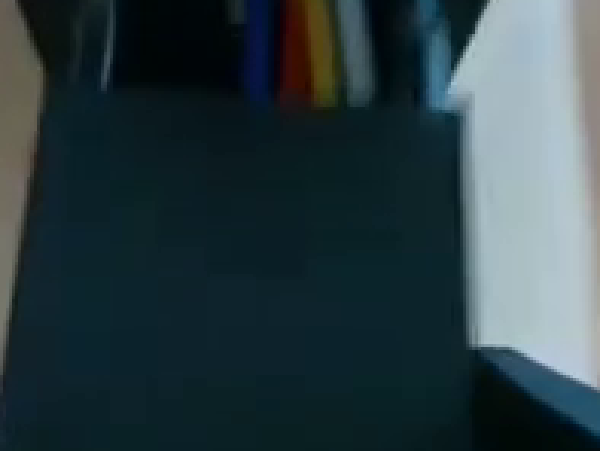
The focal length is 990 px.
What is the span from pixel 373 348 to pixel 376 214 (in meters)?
0.01

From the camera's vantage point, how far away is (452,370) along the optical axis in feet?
0.32

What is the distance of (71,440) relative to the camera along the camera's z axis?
8.6cm

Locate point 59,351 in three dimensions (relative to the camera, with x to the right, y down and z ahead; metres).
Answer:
(-0.023, 0.012, 0.091)

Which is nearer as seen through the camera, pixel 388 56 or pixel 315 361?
pixel 315 361

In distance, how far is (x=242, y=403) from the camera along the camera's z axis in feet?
0.30

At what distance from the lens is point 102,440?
0.09 meters

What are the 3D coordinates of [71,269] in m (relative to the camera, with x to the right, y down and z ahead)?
(-0.023, 0.004, 0.095)

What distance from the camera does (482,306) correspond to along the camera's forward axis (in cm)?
15.0

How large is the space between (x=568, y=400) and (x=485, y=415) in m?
0.01

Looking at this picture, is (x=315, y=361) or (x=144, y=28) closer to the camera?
(x=315, y=361)

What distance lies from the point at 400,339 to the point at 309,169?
0.02 m

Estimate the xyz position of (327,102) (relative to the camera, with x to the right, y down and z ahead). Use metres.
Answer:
(0.003, -0.014, 0.112)

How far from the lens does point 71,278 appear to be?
0.312ft

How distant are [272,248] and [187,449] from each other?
2.3 cm

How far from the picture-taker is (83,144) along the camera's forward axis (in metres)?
0.10

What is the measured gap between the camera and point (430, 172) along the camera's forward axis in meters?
0.11

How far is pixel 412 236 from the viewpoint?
0.10 metres

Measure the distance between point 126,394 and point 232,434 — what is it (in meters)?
0.01

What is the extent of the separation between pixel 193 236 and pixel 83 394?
2.0 cm
